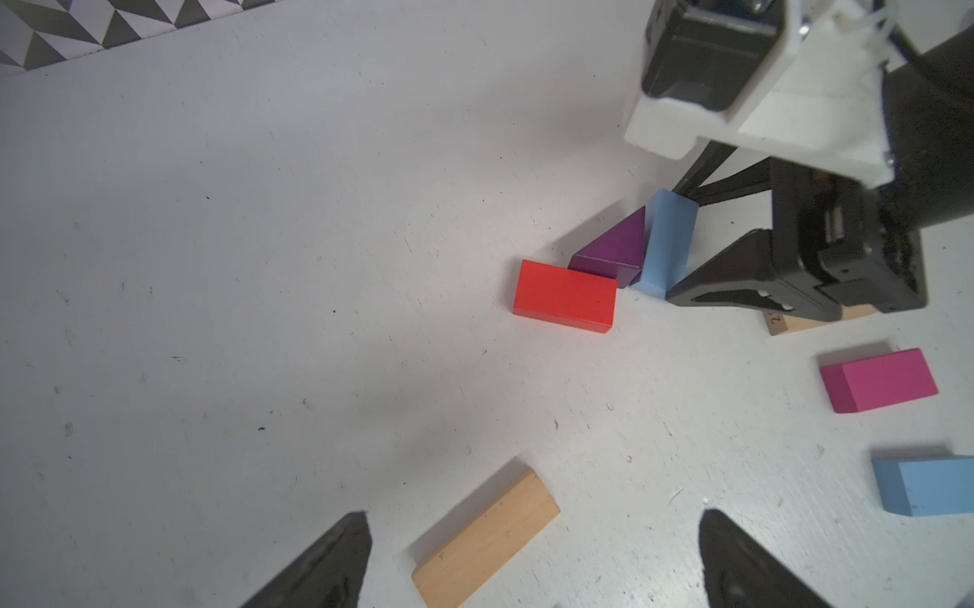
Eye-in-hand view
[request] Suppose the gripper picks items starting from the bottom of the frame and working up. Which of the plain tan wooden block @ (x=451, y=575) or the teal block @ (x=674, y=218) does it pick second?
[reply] the teal block
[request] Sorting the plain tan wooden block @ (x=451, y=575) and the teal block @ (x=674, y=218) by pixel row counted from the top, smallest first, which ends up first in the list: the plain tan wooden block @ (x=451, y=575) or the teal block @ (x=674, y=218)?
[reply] the teal block
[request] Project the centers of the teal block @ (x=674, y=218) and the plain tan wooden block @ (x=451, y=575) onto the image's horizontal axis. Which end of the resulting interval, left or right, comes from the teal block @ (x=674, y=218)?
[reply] right
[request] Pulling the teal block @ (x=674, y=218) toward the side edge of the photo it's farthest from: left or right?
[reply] left
